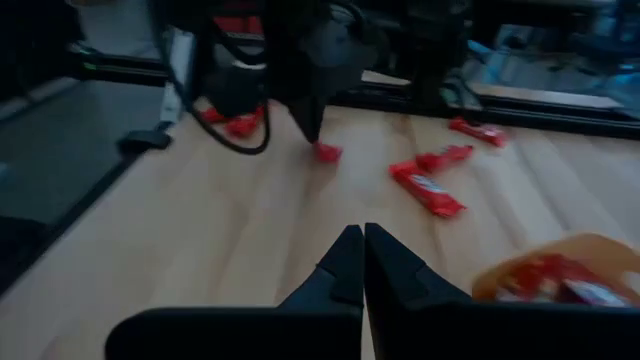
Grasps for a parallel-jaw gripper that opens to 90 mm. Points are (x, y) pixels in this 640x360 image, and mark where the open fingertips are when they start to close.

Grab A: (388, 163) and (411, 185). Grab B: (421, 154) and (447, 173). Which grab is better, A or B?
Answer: B

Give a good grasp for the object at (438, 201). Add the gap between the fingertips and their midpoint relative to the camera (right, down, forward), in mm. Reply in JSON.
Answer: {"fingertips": [[411, 152], [446, 174]], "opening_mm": 57, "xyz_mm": [132, -23, 408]}

